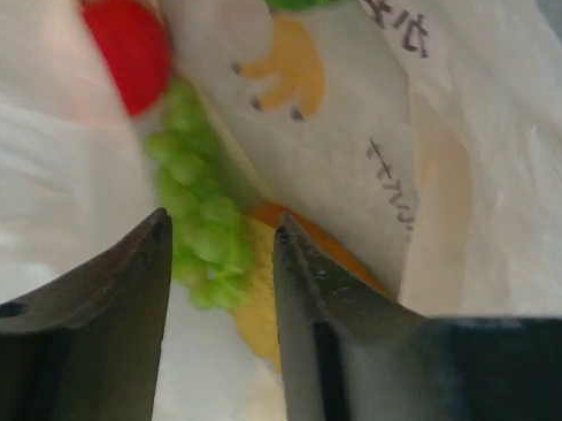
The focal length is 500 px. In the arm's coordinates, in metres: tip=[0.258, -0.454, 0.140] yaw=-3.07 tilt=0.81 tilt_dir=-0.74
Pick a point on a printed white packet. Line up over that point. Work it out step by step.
Printed white packet: at (309, 115)
Spot straight below the gripper: (387, 129)
Offset right in the picture ≈ -0.044 m
Offset up in the picture ≈ 0.001 m
Picture right, in the arm's axes = (cos(yaw), sin(yaw)) = (cos(-3.07), sin(-3.07)) = (-0.997, -0.072)
Picture up, in the arm's axes = (-sin(yaw), cos(yaw)) = (0.072, -0.997)
Move = offset right × picture right + offset up × picture up = -0.044 × (-0.997, -0.072) + 0.001 × (0.072, -0.997) = (0.044, 0.002) m
Goal = tip + move = (0.258, -0.454) + (0.044, 0.002) = (0.302, -0.452) m
Length of the move = √(0.044² + 0.002²) = 0.044 m
Lined up before moving (within 0.02 m)? 0.044 ≥ 0.02, so no
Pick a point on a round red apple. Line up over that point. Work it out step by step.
Round red apple: at (126, 51)
Spot straight below the gripper: (387, 129)
Offset right in the picture ≈ -0.135 m
Offset up in the picture ≈ 0.034 m
Picture right, in the arm's axes = (cos(yaw), sin(yaw)) = (cos(-3.07), sin(-3.07)) = (-0.997, -0.072)
Picture up, in the arm's axes = (-sin(yaw), cos(yaw)) = (0.072, -0.997)
Move = offset right × picture right + offset up × picture up = -0.135 × (-0.997, -0.072) + 0.034 × (0.072, -0.997) = (0.137, -0.024) m
Goal = tip + move = (0.258, -0.454) + (0.137, -0.024) = (0.395, -0.478) m
Length of the move = √(0.137² + (-0.024)²) = 0.139 m
Lined up before moving (within 0.02 m)? 0.139 ≥ 0.02, so no
